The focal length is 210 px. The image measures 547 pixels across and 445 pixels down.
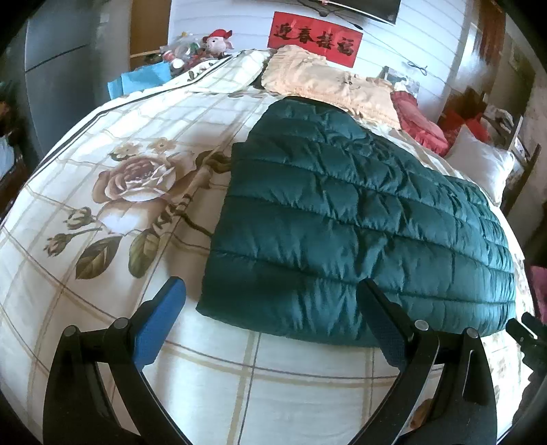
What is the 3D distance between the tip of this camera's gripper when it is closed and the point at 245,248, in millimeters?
26

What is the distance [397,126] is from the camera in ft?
2.47

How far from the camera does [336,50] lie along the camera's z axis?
814 mm

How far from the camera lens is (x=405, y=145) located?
1.724 ft

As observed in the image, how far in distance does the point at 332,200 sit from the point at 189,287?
0.14 m

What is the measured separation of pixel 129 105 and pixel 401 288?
617 millimetres

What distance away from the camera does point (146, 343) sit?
62mm

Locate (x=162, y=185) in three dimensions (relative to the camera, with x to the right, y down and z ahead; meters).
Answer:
(-0.142, -0.050, 0.248)

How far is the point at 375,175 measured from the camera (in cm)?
16.6

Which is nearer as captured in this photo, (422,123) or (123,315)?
(123,315)

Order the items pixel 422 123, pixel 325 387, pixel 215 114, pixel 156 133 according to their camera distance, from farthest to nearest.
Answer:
pixel 422 123, pixel 215 114, pixel 156 133, pixel 325 387

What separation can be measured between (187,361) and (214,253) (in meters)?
0.09

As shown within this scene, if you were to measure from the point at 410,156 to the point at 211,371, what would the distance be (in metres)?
0.30

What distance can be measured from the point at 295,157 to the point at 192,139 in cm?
24.6

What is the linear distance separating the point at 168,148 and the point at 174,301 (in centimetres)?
29.5

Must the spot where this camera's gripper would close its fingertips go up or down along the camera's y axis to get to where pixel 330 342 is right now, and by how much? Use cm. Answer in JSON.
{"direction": "down", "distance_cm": 4.9}

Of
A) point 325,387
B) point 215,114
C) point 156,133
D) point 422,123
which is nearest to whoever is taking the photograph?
point 325,387

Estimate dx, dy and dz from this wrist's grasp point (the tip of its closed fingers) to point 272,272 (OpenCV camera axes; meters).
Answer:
(0.002, -0.003, 0.003)

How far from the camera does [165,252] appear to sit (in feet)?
0.59

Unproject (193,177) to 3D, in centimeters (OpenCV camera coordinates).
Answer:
(-10.4, -6.3, 26.7)

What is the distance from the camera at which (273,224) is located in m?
0.14

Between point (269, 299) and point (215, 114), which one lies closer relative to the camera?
point (269, 299)

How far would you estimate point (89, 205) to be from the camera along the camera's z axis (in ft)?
0.67

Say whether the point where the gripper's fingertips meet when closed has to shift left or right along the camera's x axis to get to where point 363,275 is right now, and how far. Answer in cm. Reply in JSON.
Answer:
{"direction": "right", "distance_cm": 6.2}

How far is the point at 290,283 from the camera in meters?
0.13

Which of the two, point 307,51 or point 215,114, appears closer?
point 215,114

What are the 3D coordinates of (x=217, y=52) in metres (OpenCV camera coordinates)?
(-0.272, -0.881, 0.793)
